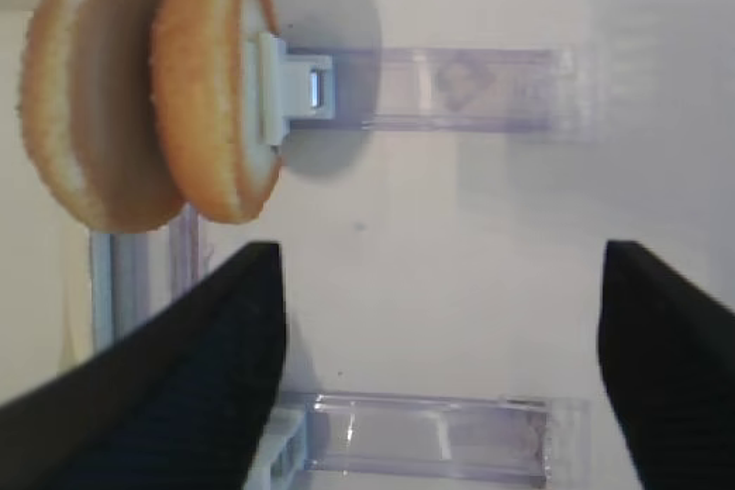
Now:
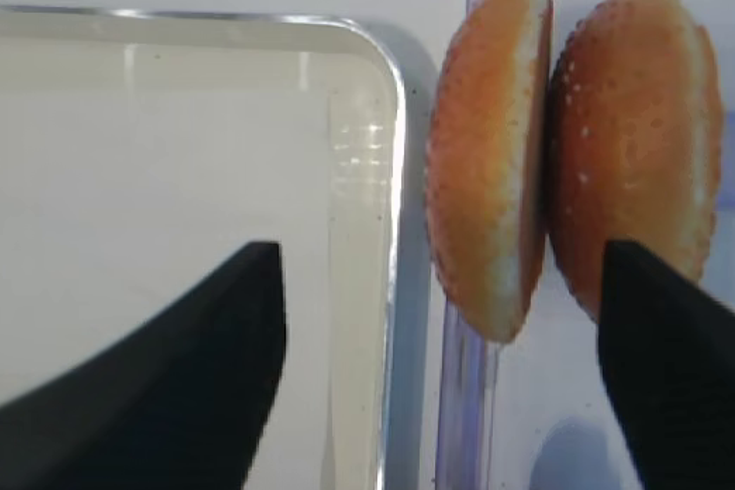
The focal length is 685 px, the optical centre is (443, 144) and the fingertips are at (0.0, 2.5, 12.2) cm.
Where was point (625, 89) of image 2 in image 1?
[169, 24]
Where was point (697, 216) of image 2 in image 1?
[223, 120]
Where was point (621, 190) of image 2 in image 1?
[168, 104]
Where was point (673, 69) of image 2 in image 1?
[198, 8]
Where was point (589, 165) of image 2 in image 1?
[152, 87]
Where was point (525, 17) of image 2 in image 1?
out of view
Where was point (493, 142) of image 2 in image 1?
[39, 69]
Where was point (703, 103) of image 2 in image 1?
[220, 33]
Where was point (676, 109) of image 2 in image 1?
[197, 38]
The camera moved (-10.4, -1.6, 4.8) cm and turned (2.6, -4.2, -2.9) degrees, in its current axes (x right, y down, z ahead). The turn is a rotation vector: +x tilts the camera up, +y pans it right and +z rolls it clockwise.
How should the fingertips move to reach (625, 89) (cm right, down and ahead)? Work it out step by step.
Same point in image 1: (169, 24)
Lens distortion: small
Corrected for the turn = (169, 24) rotated by (-2.6, 4.2, 2.9) degrees = (233, 46)
Shift in x = 233 - 625 = -392 px
Pixels from centre = 233 - 443 = -210 px
Depth = (focal length * move right - pixels from centre * move ahead) / shift = (685 * (-10.4) - (-210) * 4.8) / (-392) = (-7124 - (-1008)) / (-392) = -6116 / (-392) = 15.6 cm
Right of the camera = (x - centre x) * depth / focal length = (625 - 443) * 15.6 / 685 = 4.1 cm
Down from the camera = (y - centre y) * depth / focal length = (89 - 144) * 15.6 / 685 = -1.3 cm
Offset = (right, down, depth) - fingertips = (4.1, -1.3, 15.6) - (0.0, 2.5, 12.2) = (4.1, -3.8, 3.4) cm
Between the fingers? no
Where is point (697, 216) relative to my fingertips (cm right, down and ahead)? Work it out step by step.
Same point in image 1: (223, 120)
Lens distortion: small
Corrected for the turn = (223, 120) rotated by (-2.6, 4.2, 2.9) degrees = (278, 142)
Shift in x = 278 - 697 = -419 px
Pixels from centre = 278 - 443 = -165 px
Depth = (focal length * move right - pixels from centre * move ahead) / shift = (685 * (-10.4) - (-165) * 4.8) / (-419) = (-7124 - (-792)) / (-419) = -6332 / (-419) = 15.1 cm
Right of the camera = (x - centre x) * depth / focal length = (697 - 443) * 15.1 / 685 = 5.6 cm
Down from the camera = (y - centre y) * depth / focal length = (216 - 144) * 15.1 / 685 = 1.6 cm
Offset = (right, down, depth) - fingertips = (5.6, 1.6, 15.1) - (0.0, 2.5, 12.2) = (5.6, -0.9, 2.9) cm
Between the fingers? no
